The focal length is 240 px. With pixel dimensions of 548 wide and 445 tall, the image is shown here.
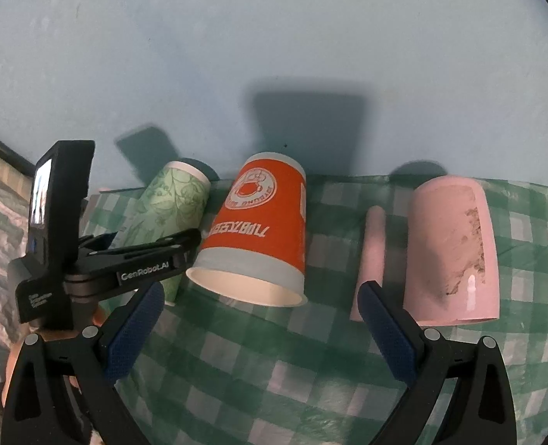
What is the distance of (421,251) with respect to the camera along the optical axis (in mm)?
132

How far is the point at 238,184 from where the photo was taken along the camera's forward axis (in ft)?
0.60

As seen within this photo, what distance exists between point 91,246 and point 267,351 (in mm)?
181

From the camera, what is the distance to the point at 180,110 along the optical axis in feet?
0.58

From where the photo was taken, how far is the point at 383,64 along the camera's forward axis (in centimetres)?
11.2

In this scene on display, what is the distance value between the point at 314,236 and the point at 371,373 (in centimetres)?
13.1

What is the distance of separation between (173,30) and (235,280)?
201mm

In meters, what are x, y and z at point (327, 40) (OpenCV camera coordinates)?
(0.033, -0.105, 0.107)

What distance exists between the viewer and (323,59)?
0.12 metres

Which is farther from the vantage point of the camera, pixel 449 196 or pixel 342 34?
pixel 449 196

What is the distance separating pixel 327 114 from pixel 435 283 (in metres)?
0.14

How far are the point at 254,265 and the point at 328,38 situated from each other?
0.14 metres

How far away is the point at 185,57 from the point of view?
0.421ft

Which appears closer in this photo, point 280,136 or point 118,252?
point 118,252

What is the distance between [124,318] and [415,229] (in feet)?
0.56

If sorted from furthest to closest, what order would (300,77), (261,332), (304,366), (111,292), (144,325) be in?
(261,332), (304,366), (300,77), (111,292), (144,325)

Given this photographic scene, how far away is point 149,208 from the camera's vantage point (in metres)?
0.19

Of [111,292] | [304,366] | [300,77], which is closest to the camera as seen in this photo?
[111,292]

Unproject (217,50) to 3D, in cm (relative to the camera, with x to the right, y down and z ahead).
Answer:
(-3.5, -11.2, 12.3)

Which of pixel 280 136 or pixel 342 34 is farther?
pixel 280 136

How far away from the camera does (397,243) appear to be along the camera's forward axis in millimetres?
186

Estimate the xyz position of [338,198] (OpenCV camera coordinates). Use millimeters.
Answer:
(62, -23, 221)

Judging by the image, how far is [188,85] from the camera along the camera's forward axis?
0.15 m
